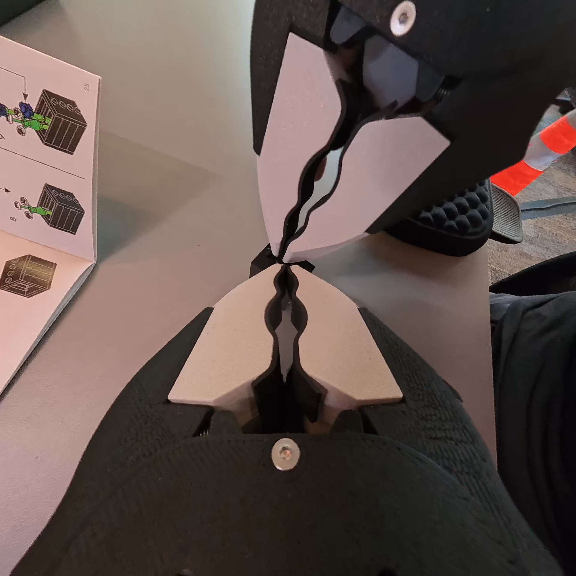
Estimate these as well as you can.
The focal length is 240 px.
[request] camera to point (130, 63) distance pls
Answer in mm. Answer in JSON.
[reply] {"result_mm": 233}
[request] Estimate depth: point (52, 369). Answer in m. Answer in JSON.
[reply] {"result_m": 0.134}
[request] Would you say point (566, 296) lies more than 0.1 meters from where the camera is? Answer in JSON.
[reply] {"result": true}
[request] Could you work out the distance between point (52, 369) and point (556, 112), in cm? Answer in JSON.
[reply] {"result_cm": 317.4}
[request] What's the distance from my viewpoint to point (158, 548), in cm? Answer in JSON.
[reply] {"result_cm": 3.8}
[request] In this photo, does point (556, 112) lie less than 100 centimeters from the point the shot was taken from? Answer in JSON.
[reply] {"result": false}
